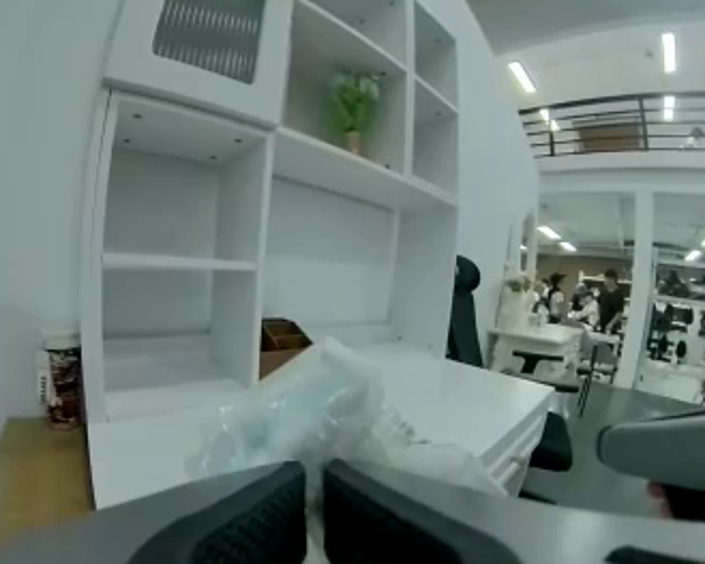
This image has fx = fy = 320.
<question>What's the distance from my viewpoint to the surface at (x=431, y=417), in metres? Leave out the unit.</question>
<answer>0.552</answer>
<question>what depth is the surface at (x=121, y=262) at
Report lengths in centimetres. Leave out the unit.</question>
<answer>39.0</answer>
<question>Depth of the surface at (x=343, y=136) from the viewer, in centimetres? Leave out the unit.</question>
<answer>85.5</answer>
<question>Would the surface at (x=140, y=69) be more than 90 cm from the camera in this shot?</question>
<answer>no</answer>
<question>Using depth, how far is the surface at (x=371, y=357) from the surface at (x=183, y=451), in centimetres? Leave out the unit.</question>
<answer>65.6</answer>
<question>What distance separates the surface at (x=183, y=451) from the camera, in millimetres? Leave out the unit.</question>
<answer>343</answer>
